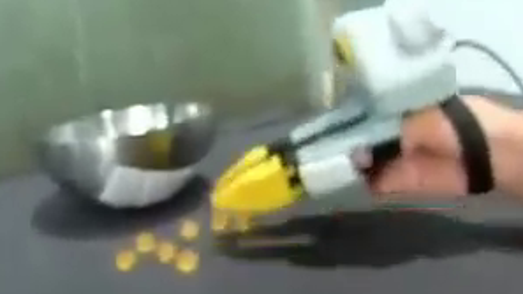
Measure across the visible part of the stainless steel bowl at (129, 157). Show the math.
Real size ~ 15.8 cm
Opposite edges: (41, 159), (205, 153)
Size in the image = sqrt((205 - 41)**2 + (159 - 153)**2) = 164 px
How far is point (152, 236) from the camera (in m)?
0.32
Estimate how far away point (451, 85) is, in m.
0.20
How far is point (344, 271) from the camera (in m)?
0.23
